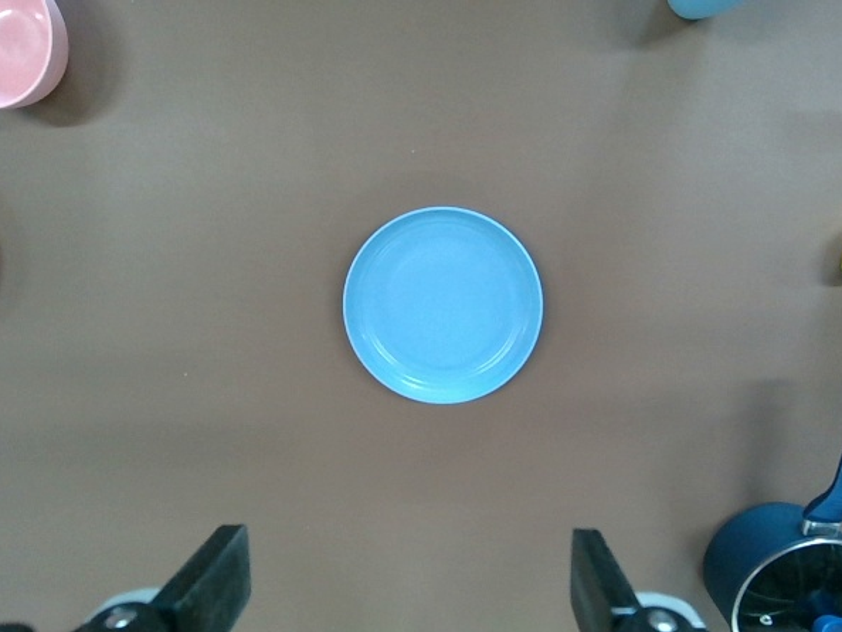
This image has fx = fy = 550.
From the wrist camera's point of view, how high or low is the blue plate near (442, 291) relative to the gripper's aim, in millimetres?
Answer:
65 mm up
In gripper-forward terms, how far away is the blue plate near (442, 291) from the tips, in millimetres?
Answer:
around 409 mm
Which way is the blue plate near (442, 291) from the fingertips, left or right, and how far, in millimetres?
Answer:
6 mm to the right
